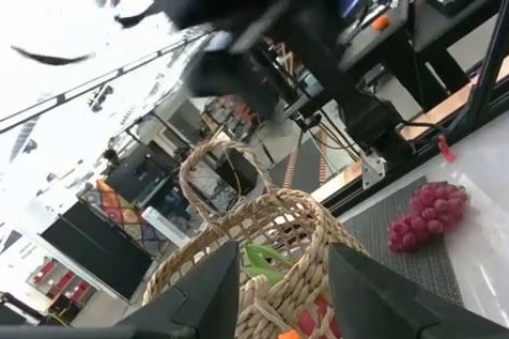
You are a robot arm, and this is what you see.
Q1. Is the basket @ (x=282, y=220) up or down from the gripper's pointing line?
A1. Down.

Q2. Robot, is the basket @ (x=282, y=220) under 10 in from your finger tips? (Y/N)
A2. N.

